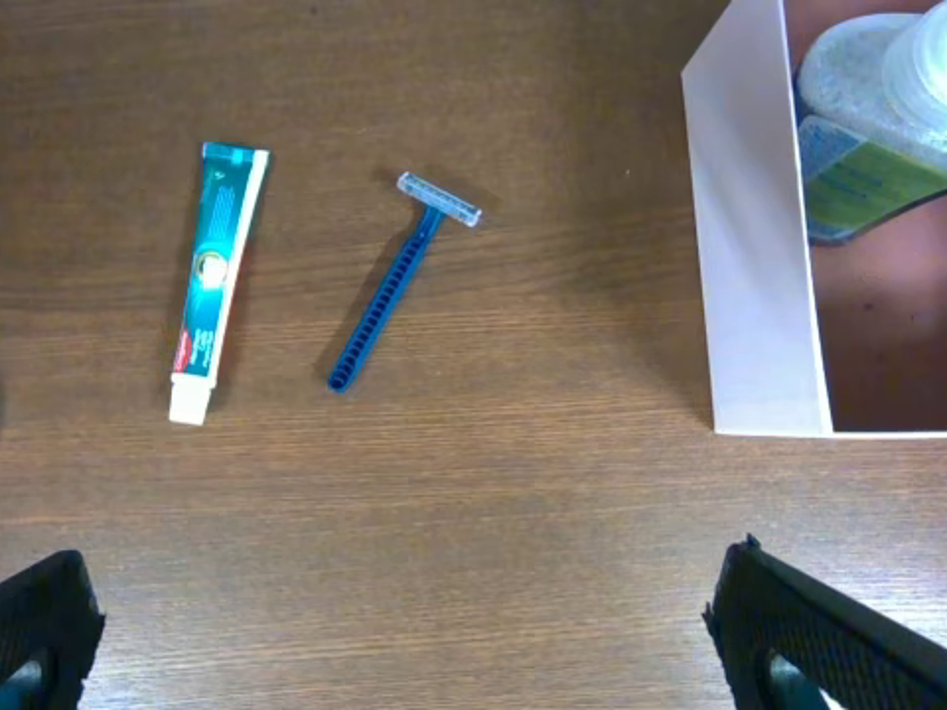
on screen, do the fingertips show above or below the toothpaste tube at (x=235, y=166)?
below
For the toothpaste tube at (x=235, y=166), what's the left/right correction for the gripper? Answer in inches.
3.5 to the left
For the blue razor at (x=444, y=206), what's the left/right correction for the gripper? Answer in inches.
0.7 to the right
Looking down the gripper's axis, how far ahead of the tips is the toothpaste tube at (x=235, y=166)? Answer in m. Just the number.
0.271
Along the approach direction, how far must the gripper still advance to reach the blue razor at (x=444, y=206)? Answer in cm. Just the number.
25.0
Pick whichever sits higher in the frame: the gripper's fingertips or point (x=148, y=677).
the gripper's fingertips
